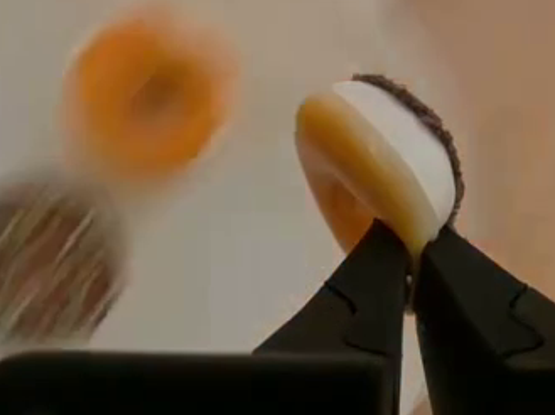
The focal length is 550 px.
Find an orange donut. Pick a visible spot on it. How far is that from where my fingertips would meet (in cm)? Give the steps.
Where the fingertips would meet: pixel (388, 239), depth ≈ 11.0 cm
Orange donut: pixel (154, 70), depth ≈ 14.5 cm
Forward = object depth − fingertip depth = 14.5 − 11.0 = 3.5 cm
Right of the fingertips ≈ -5.9 cm
Down from the fingertips ≈ -3.9 cm
Straight-line distance = √(forward² + right² + down²) = √(3.5² + (-5.9)² + (-3.9)²) = 7.9 cm
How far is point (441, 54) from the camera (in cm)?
20.6
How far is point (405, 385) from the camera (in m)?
0.187
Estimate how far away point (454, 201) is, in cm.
10.2
